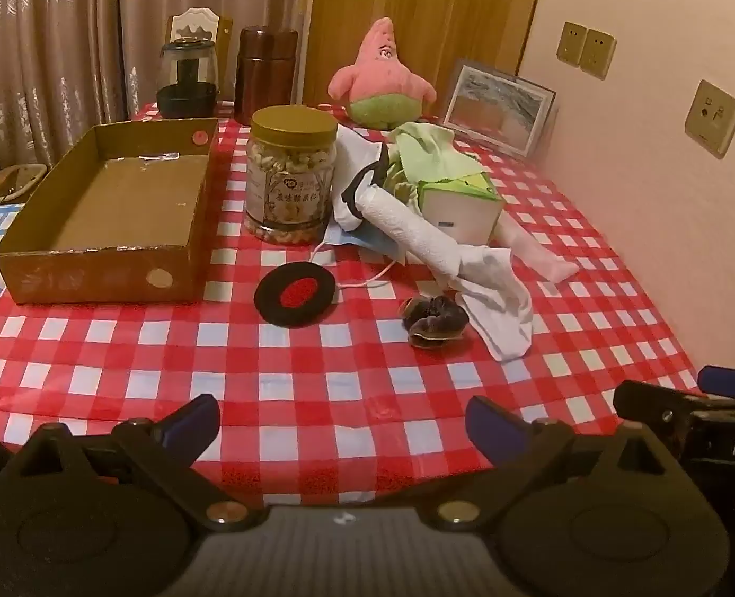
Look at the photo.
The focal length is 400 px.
Is distance camera to the rolled white towel at pixel 407,222 smaller than 84 cm? (yes/no) -> yes
Going by depth from the camera, is the pink starfish plush at pixel 379,76 the nearer one relative to the green cloth at pixel 428,147? (yes/no) -> no
Please determine how far apart the green cloth at pixel 428,147 and the nut jar at pixel 292,175 are. Give it in cm. Just the number. -> 17.2
is the camera less than 30 cm away from the white cloth at pixel 500,301
(yes/no) -> no
What's the depth of the empty cardboard box at pixel 105,216 in this frame, in cm? Just the number. -> 40.5
